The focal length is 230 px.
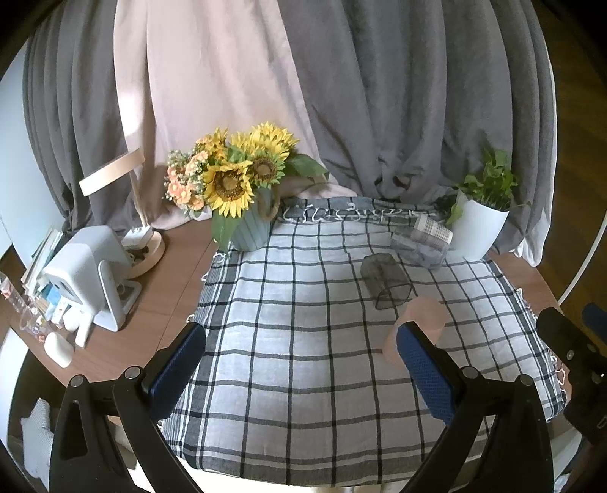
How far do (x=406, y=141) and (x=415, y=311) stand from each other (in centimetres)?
43.1

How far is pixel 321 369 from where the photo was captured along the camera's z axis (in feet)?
1.025

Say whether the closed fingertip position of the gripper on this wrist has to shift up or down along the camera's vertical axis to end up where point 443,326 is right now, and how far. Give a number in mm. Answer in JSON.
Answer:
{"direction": "down", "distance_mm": 48}

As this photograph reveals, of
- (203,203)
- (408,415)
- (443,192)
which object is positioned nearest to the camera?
(408,415)

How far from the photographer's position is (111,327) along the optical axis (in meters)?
0.353

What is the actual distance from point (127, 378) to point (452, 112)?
2.299 ft

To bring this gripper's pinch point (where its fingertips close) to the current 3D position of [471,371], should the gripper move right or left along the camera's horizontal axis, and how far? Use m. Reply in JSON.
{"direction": "right", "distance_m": 0.062}

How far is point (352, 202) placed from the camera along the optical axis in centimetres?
60.9

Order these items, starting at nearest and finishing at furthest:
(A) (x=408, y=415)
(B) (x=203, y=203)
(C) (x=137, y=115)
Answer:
(A) (x=408, y=415), (B) (x=203, y=203), (C) (x=137, y=115)

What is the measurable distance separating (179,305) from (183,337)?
39.4 cm

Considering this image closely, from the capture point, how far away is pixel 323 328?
1.207 feet

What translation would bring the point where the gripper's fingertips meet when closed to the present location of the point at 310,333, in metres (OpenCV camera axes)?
(0.016, 0.088, 0.232)

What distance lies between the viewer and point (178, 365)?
0.074 meters

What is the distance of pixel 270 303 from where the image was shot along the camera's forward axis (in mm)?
411

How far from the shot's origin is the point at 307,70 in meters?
0.412

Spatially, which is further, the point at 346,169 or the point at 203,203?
the point at 346,169

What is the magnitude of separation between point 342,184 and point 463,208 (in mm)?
349

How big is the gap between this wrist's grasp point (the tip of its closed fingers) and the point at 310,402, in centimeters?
21.9

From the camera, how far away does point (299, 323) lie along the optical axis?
14.86 inches

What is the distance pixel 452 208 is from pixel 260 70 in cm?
51.4

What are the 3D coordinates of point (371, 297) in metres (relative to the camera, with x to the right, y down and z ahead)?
(0.128, 0.074, 0.409)

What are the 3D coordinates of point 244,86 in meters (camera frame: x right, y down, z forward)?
(-0.129, -0.389, 0.415)

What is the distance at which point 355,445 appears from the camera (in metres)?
0.220

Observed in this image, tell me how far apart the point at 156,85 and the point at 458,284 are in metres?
0.835

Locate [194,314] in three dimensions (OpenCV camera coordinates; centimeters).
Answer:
(-20.0, 10.8, 39.9)

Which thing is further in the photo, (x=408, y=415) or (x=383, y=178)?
(x=383, y=178)
